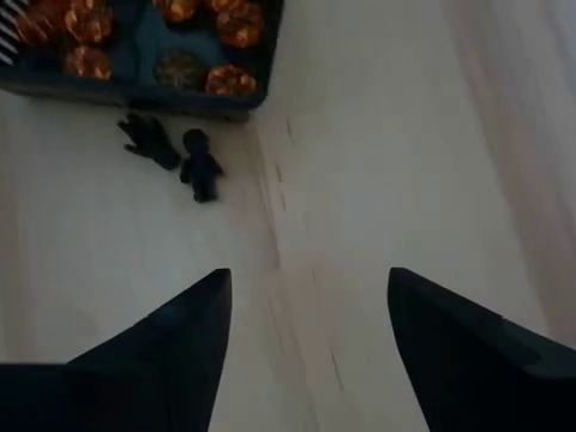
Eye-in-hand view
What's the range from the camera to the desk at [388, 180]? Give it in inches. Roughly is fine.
7 inches
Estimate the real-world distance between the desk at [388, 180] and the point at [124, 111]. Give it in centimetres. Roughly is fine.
14 centimetres
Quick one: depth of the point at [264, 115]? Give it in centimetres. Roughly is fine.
20 centimetres
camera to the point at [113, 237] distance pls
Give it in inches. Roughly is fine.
7 inches
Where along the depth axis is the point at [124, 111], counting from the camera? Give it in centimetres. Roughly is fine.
20 centimetres
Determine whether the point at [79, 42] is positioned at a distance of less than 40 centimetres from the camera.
Yes
